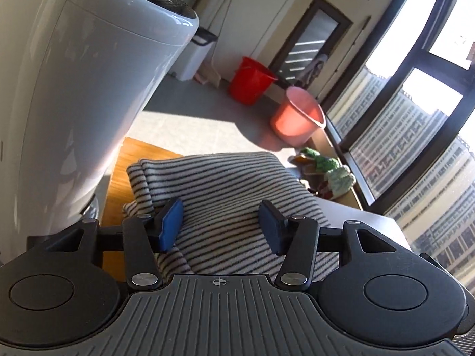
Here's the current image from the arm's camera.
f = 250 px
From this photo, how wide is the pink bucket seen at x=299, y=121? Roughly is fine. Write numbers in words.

three hundred forty-one millimetres

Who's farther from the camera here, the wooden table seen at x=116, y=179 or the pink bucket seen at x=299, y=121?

the pink bucket

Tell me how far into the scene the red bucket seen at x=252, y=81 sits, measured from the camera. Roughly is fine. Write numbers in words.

one thousand eight hundred ninety-seven millimetres

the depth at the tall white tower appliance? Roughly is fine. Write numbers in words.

one hundred three millimetres

